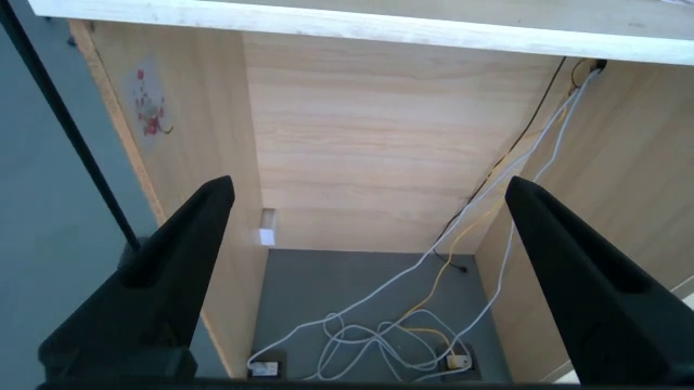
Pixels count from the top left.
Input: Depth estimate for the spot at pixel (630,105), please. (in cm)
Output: 67.6 cm.
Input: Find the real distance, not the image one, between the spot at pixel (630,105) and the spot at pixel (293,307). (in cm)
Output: 98.8 cm.
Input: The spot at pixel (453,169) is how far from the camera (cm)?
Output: 100.0 cm.
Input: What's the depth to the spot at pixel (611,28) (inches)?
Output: 10.3 in.
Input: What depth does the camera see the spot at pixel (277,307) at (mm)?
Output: 1122 mm.
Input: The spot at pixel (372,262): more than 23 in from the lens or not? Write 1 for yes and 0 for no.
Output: 1
